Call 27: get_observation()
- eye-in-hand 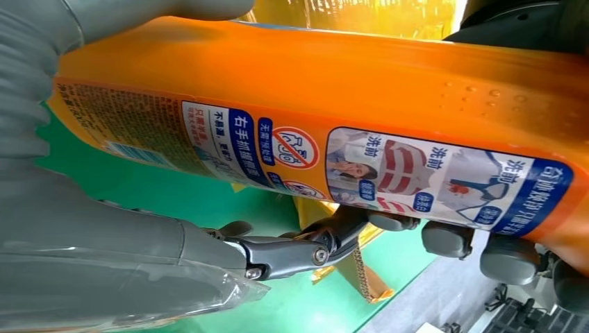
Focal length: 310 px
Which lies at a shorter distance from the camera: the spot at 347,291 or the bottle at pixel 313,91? the bottle at pixel 313,91
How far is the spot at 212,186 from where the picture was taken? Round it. 30cm
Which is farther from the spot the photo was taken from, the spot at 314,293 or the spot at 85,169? the spot at 314,293
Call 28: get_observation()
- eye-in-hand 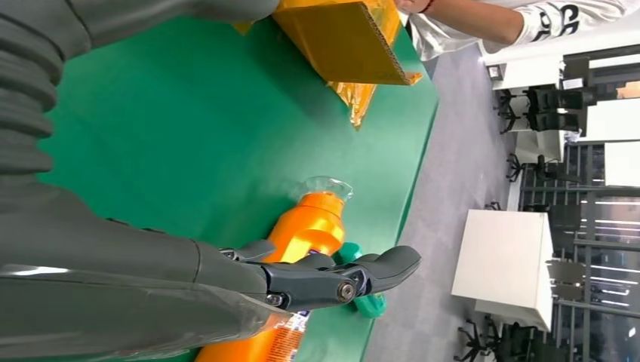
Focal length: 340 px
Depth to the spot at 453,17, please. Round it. 85cm
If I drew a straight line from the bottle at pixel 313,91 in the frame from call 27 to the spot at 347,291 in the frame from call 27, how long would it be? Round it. 47cm
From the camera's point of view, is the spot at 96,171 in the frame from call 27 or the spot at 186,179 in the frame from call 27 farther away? the spot at 186,179 in the frame from call 27
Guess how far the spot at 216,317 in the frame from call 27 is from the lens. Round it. 35cm
